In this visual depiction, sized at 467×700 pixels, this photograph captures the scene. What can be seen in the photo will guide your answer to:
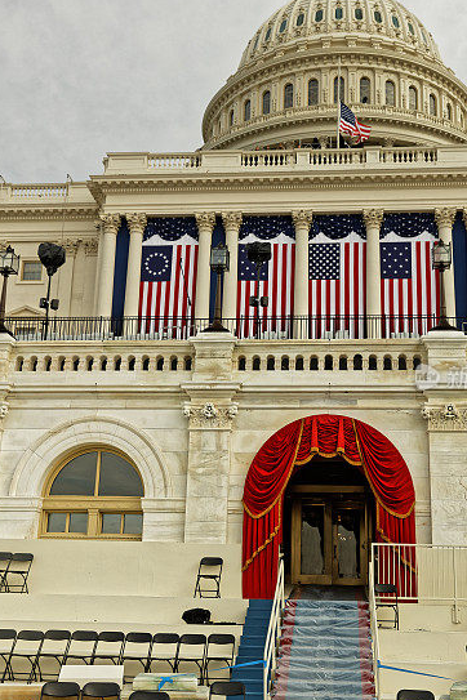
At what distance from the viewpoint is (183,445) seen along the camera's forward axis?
19518mm

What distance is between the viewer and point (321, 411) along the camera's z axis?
1950 cm

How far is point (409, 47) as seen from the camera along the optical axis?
203 feet

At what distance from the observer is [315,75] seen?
6063 cm

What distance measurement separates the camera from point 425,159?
1613 inches

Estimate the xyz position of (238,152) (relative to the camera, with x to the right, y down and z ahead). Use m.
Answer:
(0.23, -9.41, 41.47)

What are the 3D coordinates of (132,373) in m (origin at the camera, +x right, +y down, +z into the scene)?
(-2.35, 0.54, 20.19)

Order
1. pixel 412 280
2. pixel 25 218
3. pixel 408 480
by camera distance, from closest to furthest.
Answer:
pixel 408 480
pixel 412 280
pixel 25 218

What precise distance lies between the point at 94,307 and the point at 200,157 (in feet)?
29.6

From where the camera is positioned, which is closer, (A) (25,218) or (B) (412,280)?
(B) (412,280)

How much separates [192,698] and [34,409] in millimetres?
9609

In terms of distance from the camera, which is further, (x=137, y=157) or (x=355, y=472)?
(x=137, y=157)

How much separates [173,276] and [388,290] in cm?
945

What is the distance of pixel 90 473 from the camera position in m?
20.0

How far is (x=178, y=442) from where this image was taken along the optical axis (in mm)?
19556

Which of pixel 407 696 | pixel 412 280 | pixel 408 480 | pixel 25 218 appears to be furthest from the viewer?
pixel 25 218

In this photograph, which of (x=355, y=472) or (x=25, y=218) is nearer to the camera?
(x=355, y=472)

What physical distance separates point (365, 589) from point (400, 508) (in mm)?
3011

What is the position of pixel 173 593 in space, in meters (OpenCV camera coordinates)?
(-1.23, 5.02, 17.67)

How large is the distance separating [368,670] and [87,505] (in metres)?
7.89

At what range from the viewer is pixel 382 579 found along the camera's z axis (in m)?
17.9

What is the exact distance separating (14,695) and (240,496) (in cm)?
766

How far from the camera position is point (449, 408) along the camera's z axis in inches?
738
